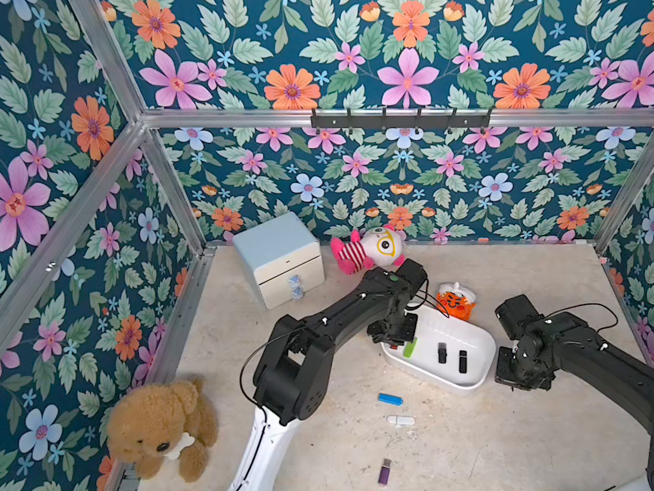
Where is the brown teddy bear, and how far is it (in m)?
(148, 425), 0.699 m
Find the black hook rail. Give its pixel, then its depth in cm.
(384, 121), 94.1 cm
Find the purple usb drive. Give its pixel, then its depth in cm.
(383, 476), 82.8 cm
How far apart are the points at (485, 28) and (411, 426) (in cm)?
81.6
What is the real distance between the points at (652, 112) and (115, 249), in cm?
122.9
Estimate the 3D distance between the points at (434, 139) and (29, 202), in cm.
80.9
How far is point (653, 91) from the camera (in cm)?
92.3
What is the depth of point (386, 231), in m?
1.153
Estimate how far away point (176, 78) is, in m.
0.894
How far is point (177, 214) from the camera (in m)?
1.156
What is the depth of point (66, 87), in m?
0.759
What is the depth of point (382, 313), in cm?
71.8
